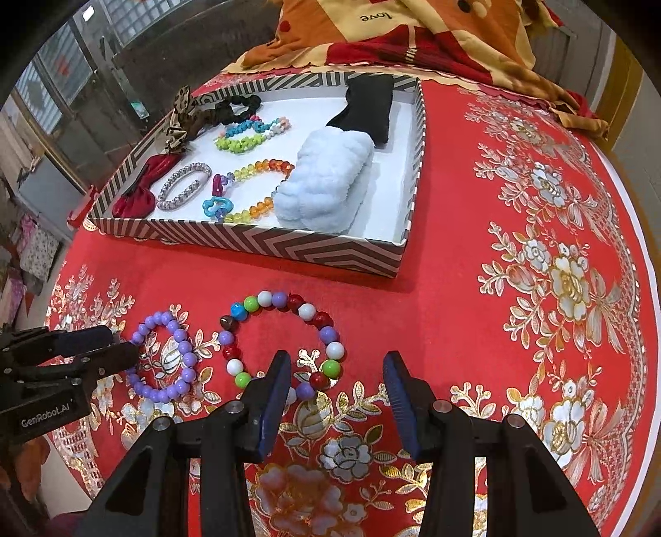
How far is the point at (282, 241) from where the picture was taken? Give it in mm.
I'd say 131 mm.

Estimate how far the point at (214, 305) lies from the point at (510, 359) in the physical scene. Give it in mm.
Roughly 186 mm in a straight line.

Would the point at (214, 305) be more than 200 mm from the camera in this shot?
no

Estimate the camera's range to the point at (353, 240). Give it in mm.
Approximately 113 mm.

